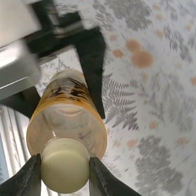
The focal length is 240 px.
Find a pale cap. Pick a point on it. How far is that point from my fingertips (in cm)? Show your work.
Where the fingertips would meet: pixel (66, 160), depth ≈ 14.9 cm
Pale cap: pixel (63, 165), depth ≈ 12.4 cm
Forward = object depth − fingertip depth = 12.4 − 14.9 = -2.5 cm
Right of the fingertips ≈ -0.1 cm
Down from the fingertips ≈ -0.1 cm
Total distance = √(forward² + right² + down²) = √((-2.5)² + (-0.1)² + (-0.1)²) = 2.5 cm
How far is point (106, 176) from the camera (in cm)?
10.8
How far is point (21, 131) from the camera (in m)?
0.521
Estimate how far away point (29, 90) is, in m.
0.236
